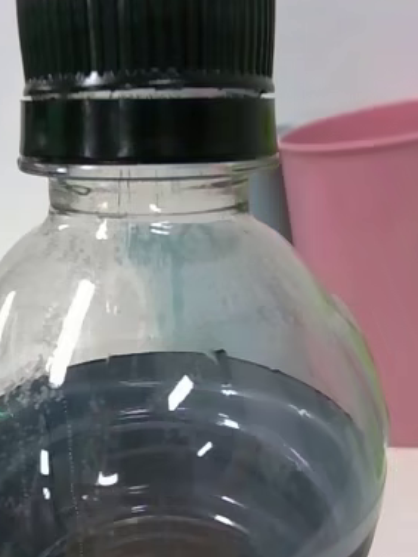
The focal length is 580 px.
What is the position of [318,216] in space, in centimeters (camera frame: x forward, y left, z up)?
(41.2, -7.3, 4.1)

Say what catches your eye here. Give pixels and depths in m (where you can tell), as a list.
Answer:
- cap (146, 21)
- bottle (158, 473)
- pink bin (405, 279): 0.395 m

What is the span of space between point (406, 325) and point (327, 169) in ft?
0.389

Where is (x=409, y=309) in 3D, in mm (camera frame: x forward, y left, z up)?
(402, -133, -22)

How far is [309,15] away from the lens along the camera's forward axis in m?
0.531

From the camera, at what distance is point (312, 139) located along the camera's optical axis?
1.625ft

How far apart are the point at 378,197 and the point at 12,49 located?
0.567 meters

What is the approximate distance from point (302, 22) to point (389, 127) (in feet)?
0.400

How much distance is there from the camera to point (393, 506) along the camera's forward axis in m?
0.390

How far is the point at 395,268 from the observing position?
0.394 m

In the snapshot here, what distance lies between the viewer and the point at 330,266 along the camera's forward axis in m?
0.420

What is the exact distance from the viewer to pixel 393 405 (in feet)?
1.416

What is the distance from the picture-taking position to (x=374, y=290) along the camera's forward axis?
0.405m

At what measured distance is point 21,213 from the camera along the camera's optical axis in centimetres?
88.0
